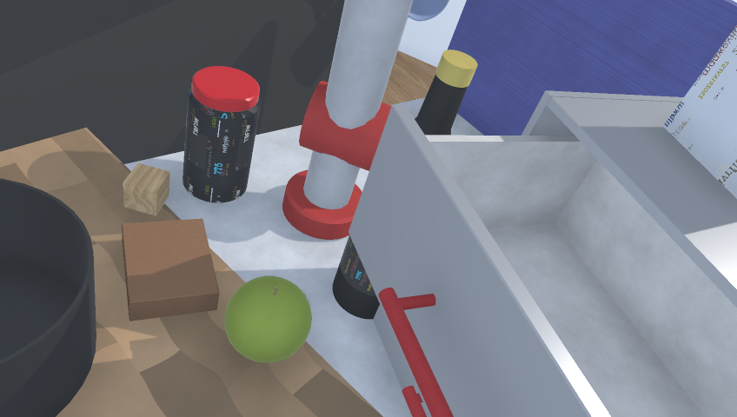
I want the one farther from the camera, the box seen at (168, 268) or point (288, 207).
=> point (288, 207)
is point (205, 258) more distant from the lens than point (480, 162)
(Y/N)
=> Y
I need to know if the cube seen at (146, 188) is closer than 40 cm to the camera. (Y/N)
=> N
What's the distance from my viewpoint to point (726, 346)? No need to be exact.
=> 42 cm
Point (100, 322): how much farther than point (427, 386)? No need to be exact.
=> 22 cm
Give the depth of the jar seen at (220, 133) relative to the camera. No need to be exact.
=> 61 cm
